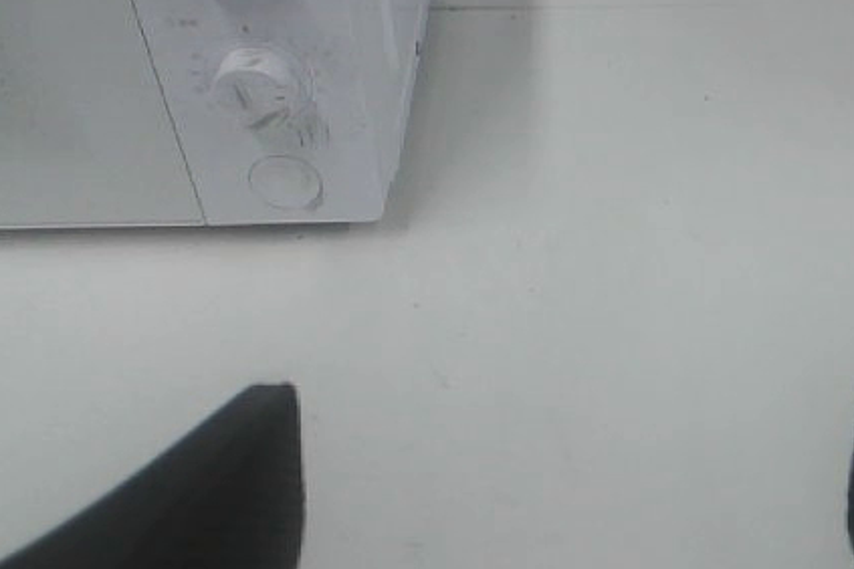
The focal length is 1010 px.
With 8.7 inches more along my pointing direction, would I still be short of the round button located at column 285, row 180? Yes
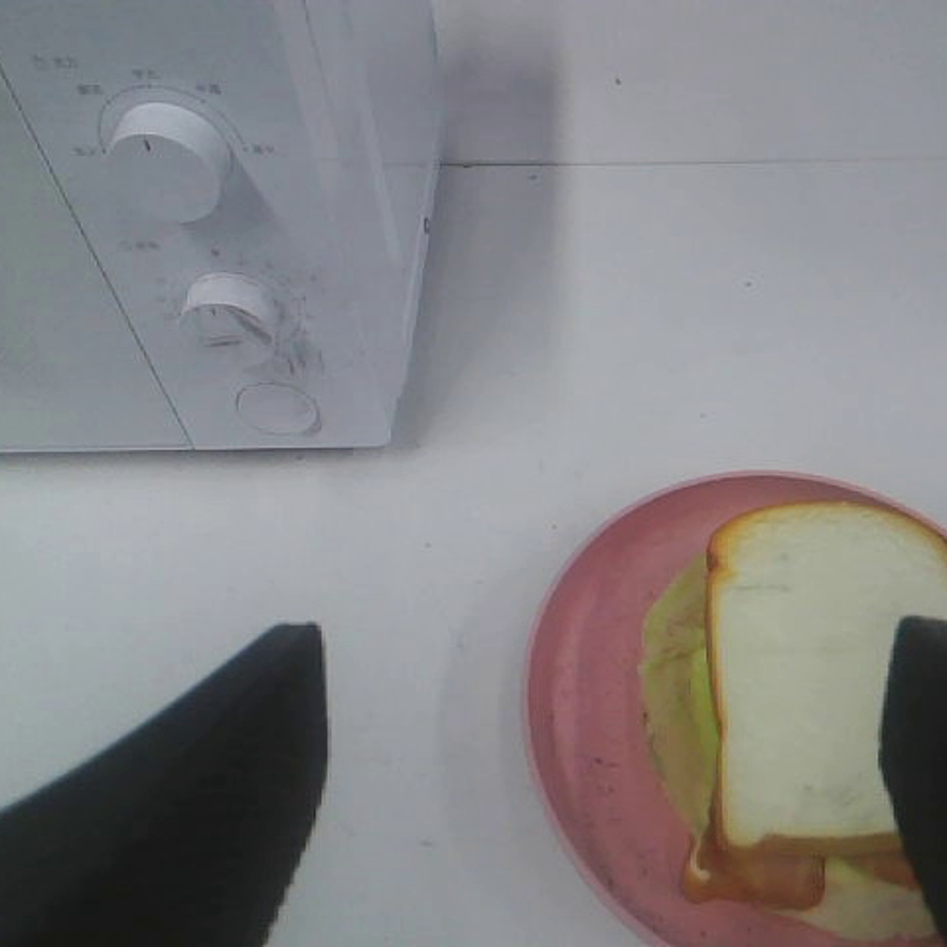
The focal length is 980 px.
With 3.9 inches more along my pointing direction, would I still be short of the white timer knob located at column 168, row 158? Yes
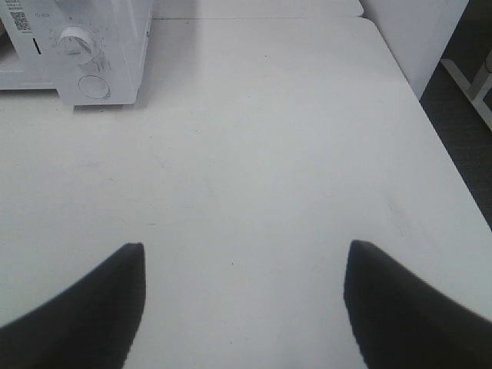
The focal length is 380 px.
With 7 inches more along my pointing direction, would I still be short of the round button located at column 93, row 86? Yes
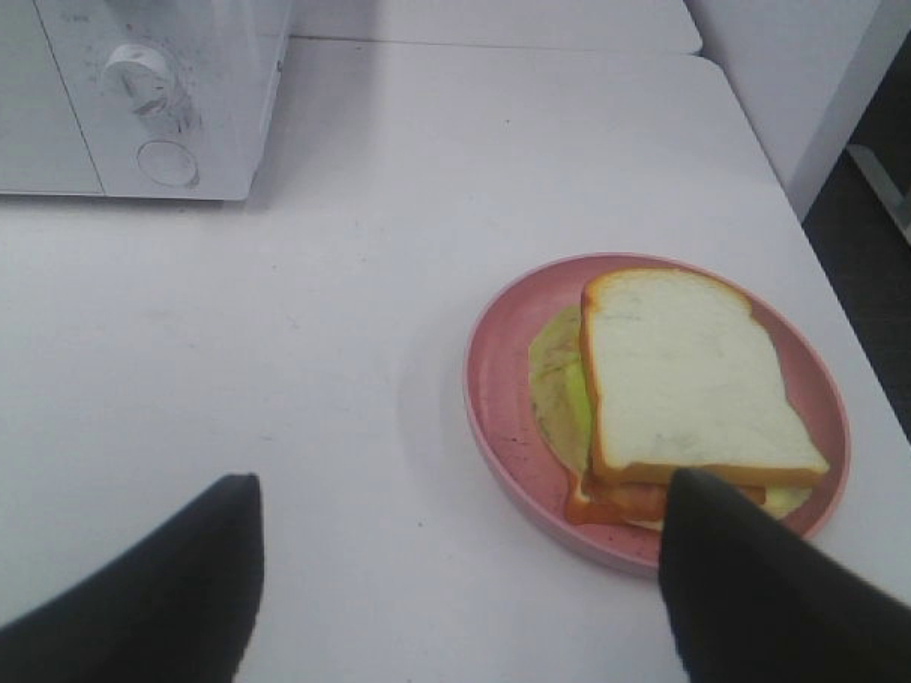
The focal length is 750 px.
With 6 inches more along my pointing direction, would I still be short of the white timer knob located at column 138, row 71? Yes
